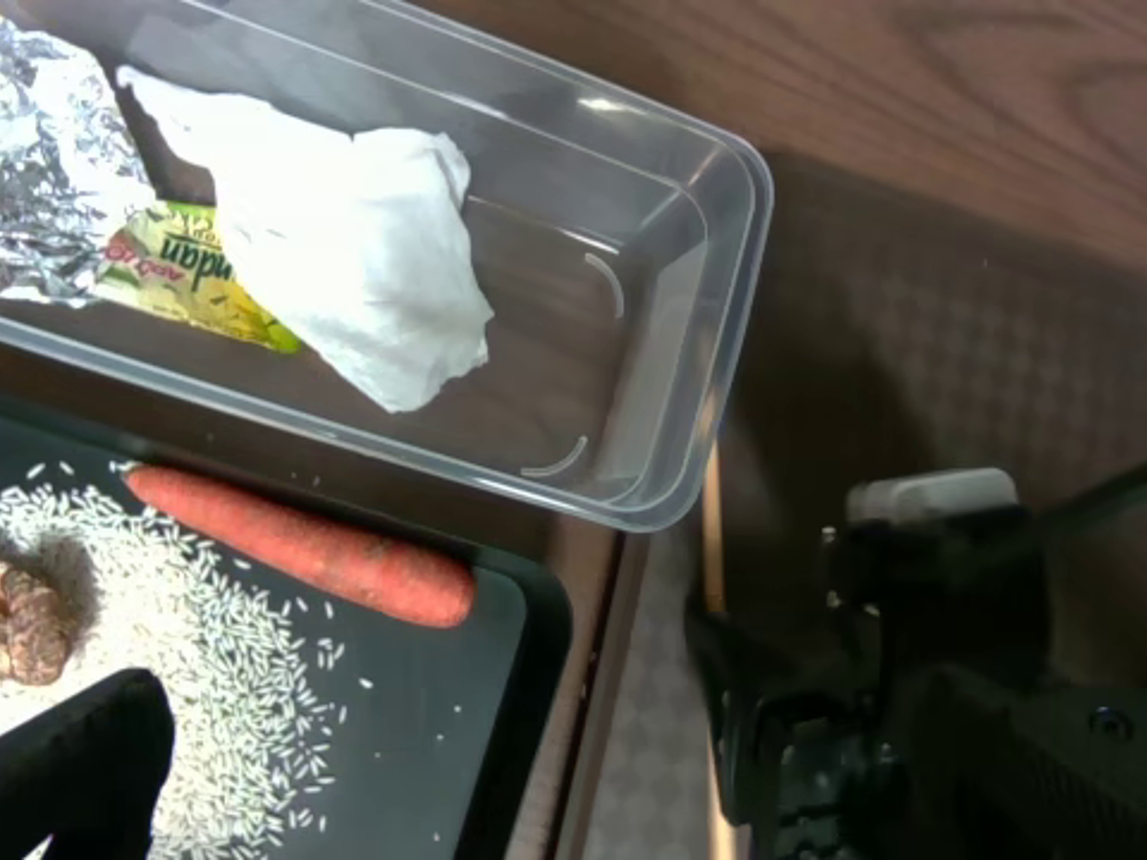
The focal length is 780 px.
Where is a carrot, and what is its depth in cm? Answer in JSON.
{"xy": [352, 562], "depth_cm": 28.3}
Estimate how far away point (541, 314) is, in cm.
33.3
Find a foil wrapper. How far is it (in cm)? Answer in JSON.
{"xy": [48, 189], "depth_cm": 28.2}
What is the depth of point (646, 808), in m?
0.314
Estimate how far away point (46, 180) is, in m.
0.282
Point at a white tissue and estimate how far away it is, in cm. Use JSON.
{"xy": [340, 230], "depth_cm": 29.1}
